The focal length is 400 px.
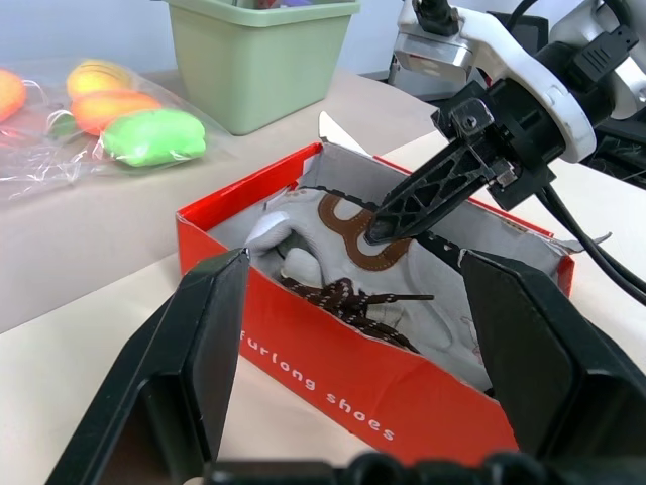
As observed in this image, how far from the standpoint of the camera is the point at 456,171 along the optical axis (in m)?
0.186

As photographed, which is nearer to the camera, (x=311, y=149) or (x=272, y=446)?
(x=272, y=446)

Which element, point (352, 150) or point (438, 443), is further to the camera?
point (352, 150)

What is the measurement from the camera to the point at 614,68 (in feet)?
0.538

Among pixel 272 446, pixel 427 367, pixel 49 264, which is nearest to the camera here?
pixel 427 367

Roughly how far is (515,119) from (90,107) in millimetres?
411

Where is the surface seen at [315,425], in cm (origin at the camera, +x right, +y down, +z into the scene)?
(-0.3, 10.1, 22.0)

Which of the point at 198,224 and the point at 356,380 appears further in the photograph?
the point at 198,224

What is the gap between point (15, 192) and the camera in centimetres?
31.4

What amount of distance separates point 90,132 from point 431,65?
0.352 meters

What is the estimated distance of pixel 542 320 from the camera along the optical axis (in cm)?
6.7

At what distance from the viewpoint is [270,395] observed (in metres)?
0.230

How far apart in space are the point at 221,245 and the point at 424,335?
11.5 cm

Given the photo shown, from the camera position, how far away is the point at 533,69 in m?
0.166

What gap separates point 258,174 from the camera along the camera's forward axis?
269 millimetres

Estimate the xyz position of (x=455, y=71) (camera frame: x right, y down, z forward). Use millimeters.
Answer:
(63, -80, 183)

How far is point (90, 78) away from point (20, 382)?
371 mm

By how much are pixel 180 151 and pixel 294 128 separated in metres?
0.189

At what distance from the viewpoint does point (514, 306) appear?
75mm

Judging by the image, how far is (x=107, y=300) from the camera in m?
0.265

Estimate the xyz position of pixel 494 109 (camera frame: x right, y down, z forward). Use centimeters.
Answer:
(7.5, -5.8, 17.1)

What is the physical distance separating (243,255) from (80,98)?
0.435 metres

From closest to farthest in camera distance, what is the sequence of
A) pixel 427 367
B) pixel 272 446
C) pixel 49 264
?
1. pixel 427 367
2. pixel 272 446
3. pixel 49 264
